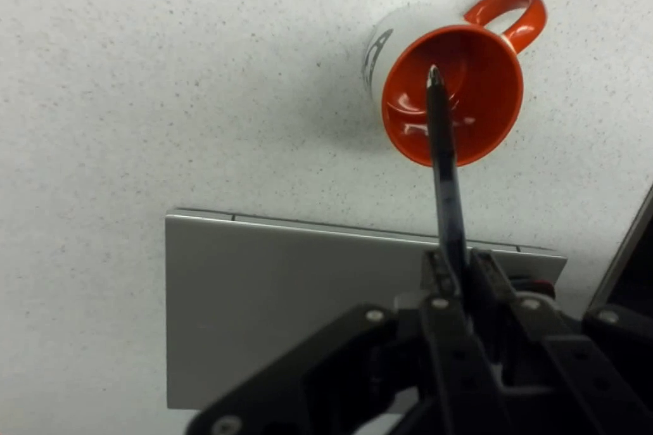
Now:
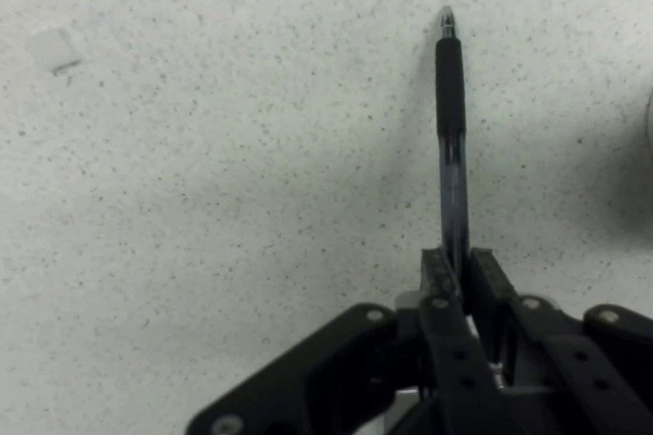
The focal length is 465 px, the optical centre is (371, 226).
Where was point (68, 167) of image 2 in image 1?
out of view
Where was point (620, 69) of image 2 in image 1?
[346, 23]
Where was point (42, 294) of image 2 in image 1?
out of view
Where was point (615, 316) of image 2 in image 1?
on the gripper
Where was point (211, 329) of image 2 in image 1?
[38, 149]
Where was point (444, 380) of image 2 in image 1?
on the gripper
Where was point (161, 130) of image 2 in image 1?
out of view
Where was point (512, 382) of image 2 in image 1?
on the gripper
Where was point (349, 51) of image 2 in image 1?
out of view
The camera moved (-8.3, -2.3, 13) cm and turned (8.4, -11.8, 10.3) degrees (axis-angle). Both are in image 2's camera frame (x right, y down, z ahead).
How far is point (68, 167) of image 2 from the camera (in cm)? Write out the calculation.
In image 1: out of view, so can't triangulate
Depth: about 22.5 cm
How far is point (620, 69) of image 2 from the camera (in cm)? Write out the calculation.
In image 1: (346, 23)
Lens distortion: small
Without the rotation = (346, 23) rotated by (-8.4, 11.8, -10.3) degrees = (412, 98)
Parallax in x = 412 - 620 = -208 px
Pixels from centre = 412 - 371 = 41 px
Depth = (focal length * move right - pixels from centre * move ahead) / parallax = (465 * (-8.3) - 41 * 13) / (-208) = (-3859.5 - 533) / (-208) = -4392.5 / (-208) = 21.1 cm
